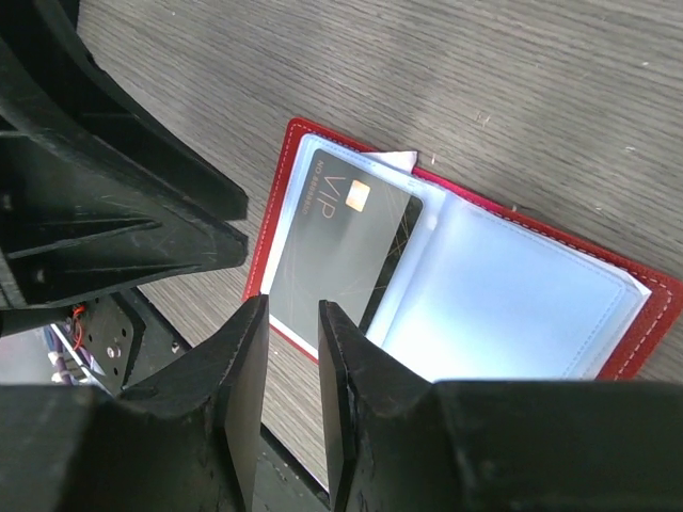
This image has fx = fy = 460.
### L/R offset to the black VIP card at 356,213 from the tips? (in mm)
27 millimetres right.

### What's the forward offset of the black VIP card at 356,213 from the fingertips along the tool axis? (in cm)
5.3 centimetres.

